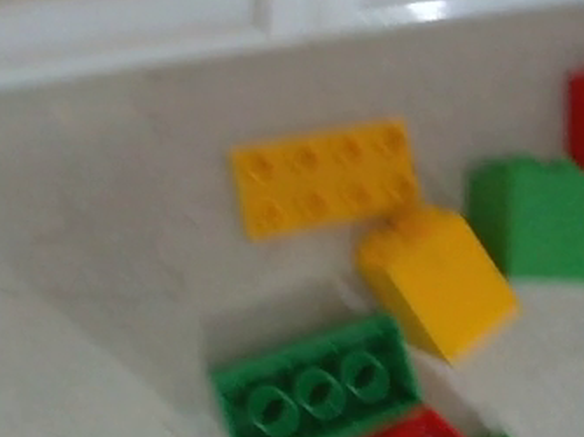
Q1. How much do the fingers need to go left or right to get in line with the legos at (319,385), in inches?
A1. 0.9 right

Q2. how far ahead along the gripper direction is the legos at (319,385)
Give it in inches. Just the number.
A2. 3.9

